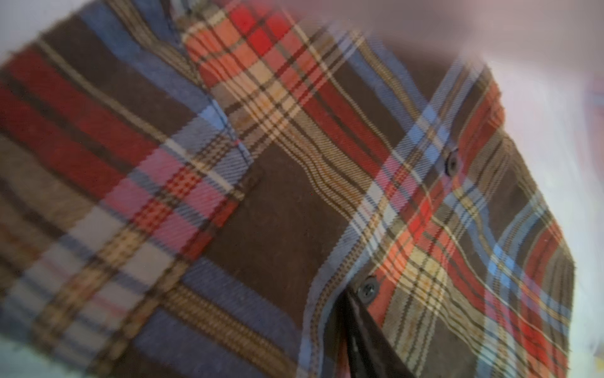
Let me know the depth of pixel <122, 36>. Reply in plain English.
The estimated depth of pixel <122, 36> from the camera is 6.2 cm.
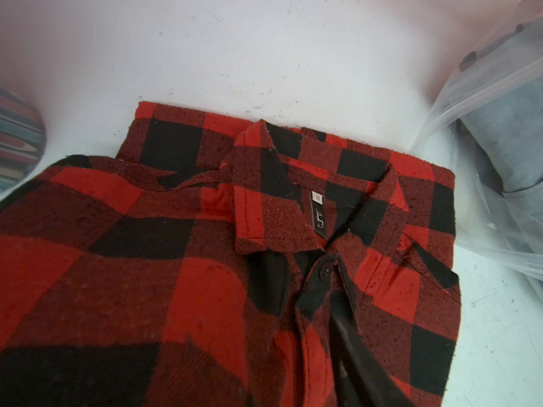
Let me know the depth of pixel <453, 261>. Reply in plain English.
The estimated depth of pixel <453, 261> from the camera is 21.3 cm.
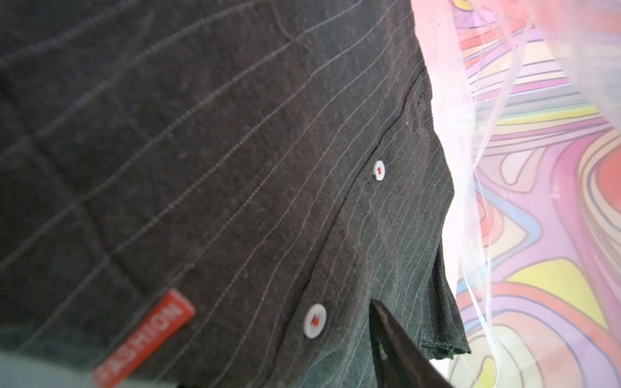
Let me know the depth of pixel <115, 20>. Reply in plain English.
The estimated depth of pixel <115, 20> from the camera is 4.3 cm.
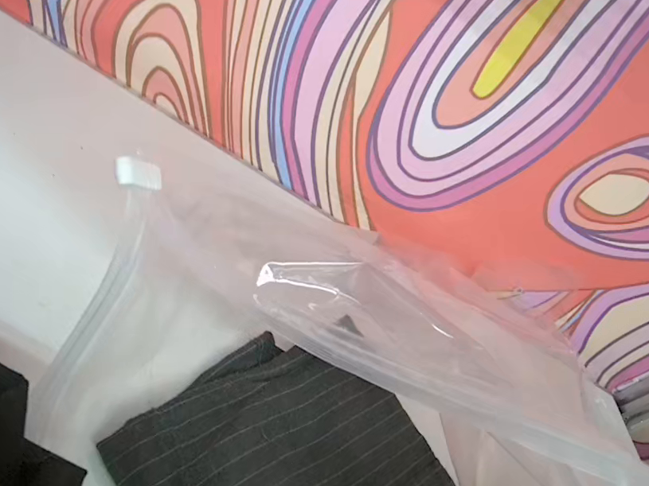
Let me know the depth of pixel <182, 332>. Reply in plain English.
The estimated depth of pixel <182, 332> from the camera is 38.6 cm.
